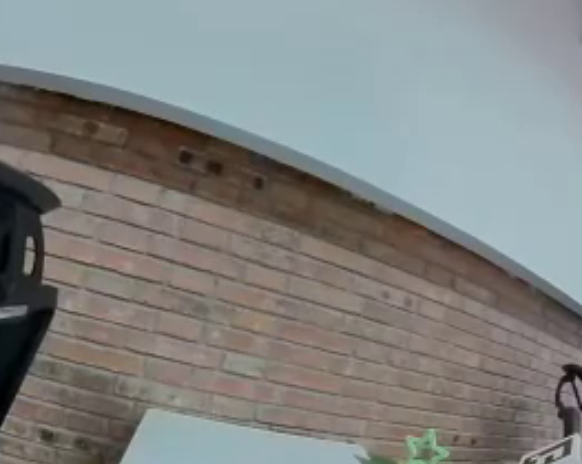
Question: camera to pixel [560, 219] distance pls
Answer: about 107.9 cm

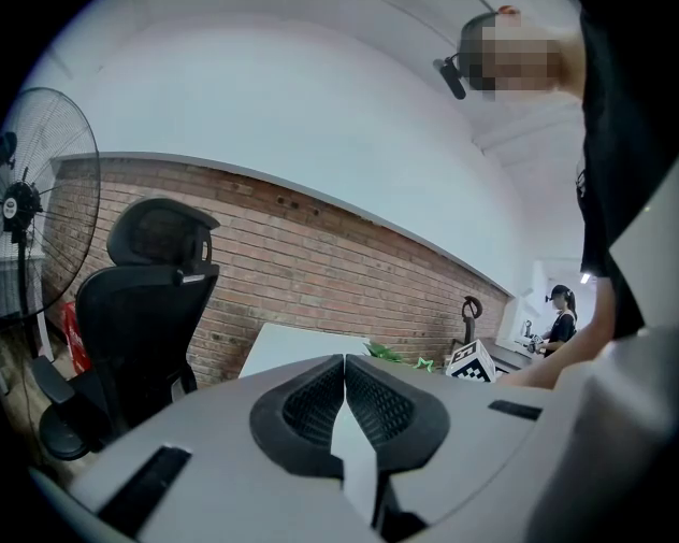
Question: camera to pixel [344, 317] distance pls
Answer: about 92.6 cm

